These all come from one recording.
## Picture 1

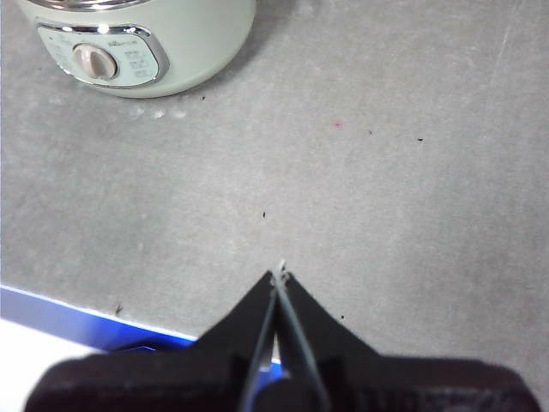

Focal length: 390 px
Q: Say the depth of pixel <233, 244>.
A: approx. 37.9 cm
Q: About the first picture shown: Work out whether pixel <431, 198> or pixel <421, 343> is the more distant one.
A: pixel <431, 198>
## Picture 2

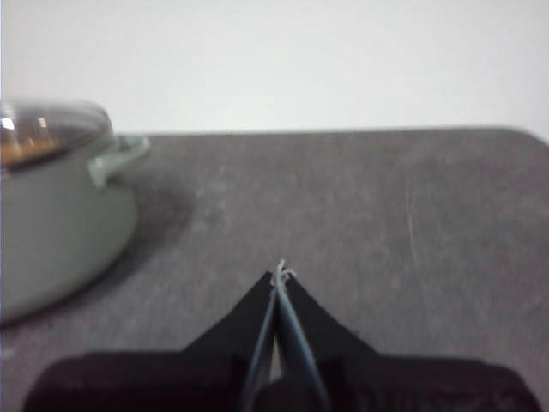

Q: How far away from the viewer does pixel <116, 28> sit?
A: approx. 68.8 cm
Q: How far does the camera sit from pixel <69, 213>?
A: approx. 30.4 cm
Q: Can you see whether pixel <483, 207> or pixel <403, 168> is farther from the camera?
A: pixel <403, 168>
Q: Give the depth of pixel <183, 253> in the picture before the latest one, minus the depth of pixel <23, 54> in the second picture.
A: -34.0 cm
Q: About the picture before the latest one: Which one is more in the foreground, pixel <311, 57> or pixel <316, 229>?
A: pixel <316, 229>
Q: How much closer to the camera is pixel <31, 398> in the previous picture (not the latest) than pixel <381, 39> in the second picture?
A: 61.9 cm
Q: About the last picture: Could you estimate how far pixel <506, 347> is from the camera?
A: approx. 28.8 cm
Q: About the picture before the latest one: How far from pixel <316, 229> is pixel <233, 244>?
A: approx. 8.3 cm
